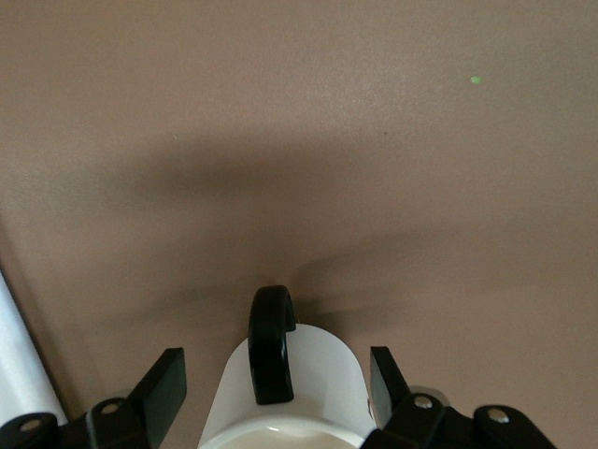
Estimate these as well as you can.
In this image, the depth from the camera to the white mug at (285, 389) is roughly 155 mm.
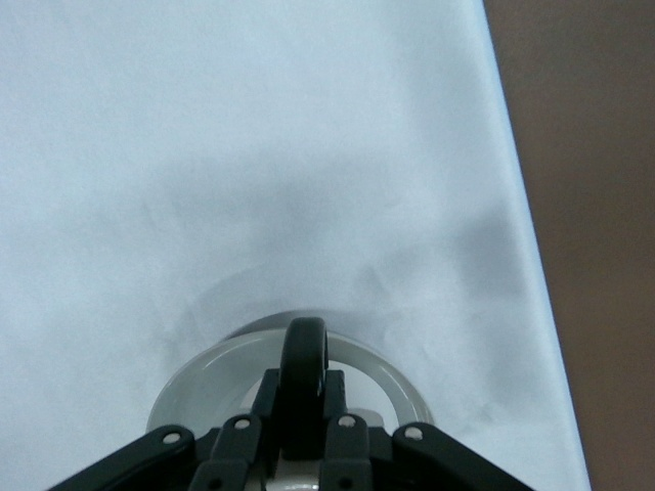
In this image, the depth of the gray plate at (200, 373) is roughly 219 mm.
